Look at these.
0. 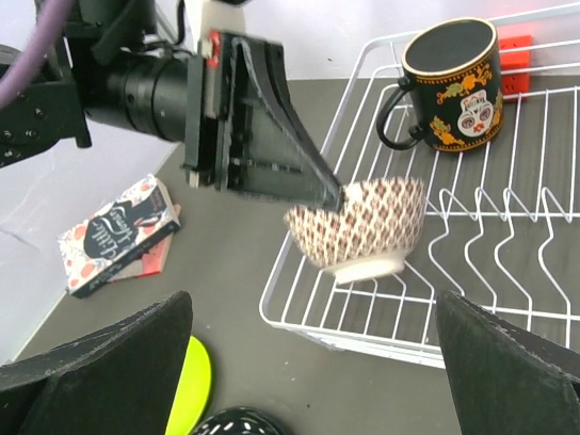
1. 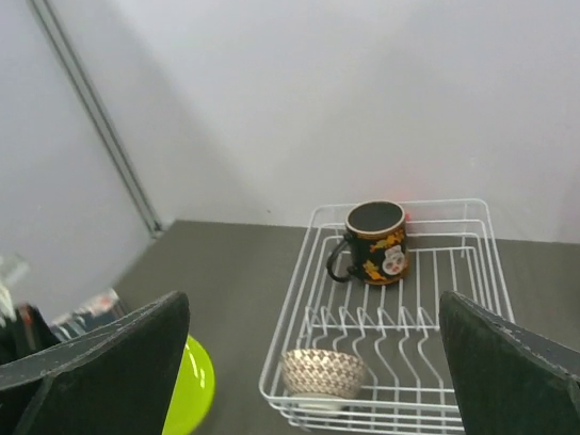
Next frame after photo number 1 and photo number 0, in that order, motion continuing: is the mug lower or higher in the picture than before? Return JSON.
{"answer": "higher"}

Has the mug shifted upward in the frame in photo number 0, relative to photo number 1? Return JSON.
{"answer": "yes"}

